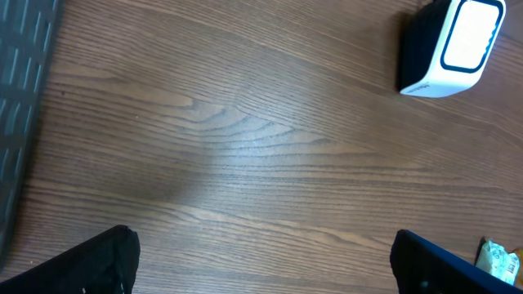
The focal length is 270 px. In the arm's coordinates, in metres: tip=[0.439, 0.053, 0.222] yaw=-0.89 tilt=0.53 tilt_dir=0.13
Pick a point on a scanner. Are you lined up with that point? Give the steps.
Scanner: at (451, 45)
Spot straight below the gripper: (203, 173)
Gap right in the image ~ 0.290 m
Gap up in the image ~ 0.159 m
Image right, in the arm's axes = (cos(yaw), sin(yaw)) = (cos(-0.89), sin(-0.89)) = (0.629, -0.777)
Image up, in the arm's axes = (-sin(yaw), cos(yaw)) = (0.777, 0.629)
Move = gap right * image right + gap up * image up = 0.290 * (0.629, -0.777) + 0.159 * (0.777, 0.629) = (0.306, -0.125) m
New position = tip + move = (0.439, 0.053) + (0.306, -0.125) = (0.745, -0.072) m
Distance to move = sqrt(0.306**2 + (-0.125)**2) = 0.331 m
Lined up (within 0.02 m)? 0.331 >= 0.02, so no
